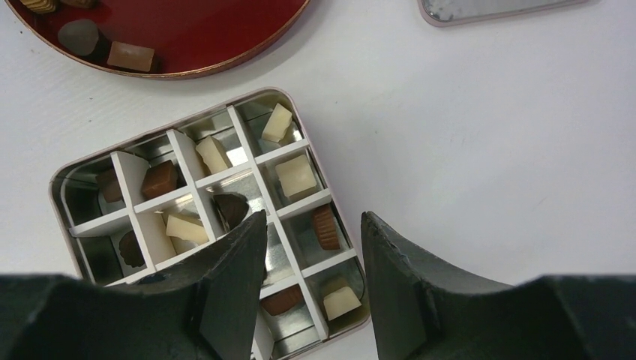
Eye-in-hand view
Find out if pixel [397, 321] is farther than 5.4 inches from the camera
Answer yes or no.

no

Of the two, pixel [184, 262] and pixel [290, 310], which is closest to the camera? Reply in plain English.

Pixel [184, 262], it seems.

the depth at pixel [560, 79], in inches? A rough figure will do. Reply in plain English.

Roughly 12 inches.

